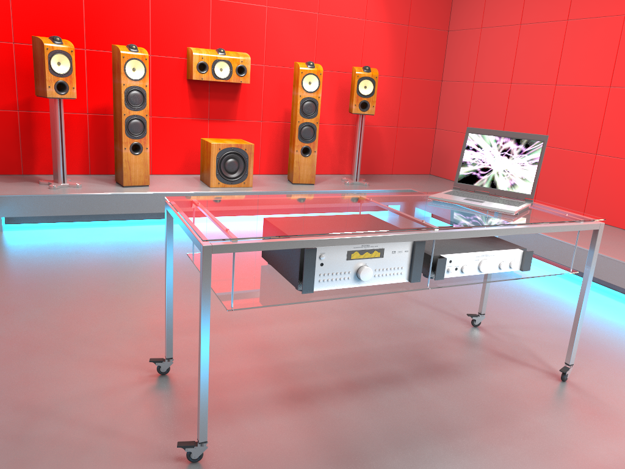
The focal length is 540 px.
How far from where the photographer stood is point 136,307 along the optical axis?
2.64 metres

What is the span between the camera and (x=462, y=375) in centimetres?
222

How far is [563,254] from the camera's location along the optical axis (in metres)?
3.50

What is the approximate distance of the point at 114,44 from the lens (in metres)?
3.99

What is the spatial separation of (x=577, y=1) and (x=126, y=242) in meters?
3.86

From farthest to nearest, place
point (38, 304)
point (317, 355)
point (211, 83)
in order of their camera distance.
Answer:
point (211, 83) → point (38, 304) → point (317, 355)

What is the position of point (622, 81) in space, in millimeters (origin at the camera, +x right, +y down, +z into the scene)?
(2246, -1109, 3925)

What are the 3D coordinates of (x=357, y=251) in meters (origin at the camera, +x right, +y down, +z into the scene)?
(0.14, 0.05, 1.68)

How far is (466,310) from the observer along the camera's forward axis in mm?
2903

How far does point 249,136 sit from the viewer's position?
503 cm

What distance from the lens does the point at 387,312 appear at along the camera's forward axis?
280cm

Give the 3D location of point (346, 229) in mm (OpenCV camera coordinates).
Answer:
(102, -14, 1623)

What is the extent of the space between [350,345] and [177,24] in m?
3.33

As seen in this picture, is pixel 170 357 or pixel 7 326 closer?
pixel 170 357

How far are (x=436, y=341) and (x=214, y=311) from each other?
1.07 m

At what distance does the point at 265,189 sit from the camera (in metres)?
4.47

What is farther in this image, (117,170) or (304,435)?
(117,170)

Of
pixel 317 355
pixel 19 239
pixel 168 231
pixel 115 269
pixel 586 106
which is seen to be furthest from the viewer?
pixel 586 106

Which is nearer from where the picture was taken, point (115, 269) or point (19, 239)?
point (115, 269)

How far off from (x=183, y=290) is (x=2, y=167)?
93.3 inches

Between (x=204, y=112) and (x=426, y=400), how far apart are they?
3539 millimetres

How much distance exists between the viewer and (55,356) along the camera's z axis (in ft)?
6.99

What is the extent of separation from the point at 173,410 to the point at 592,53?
4.00 meters
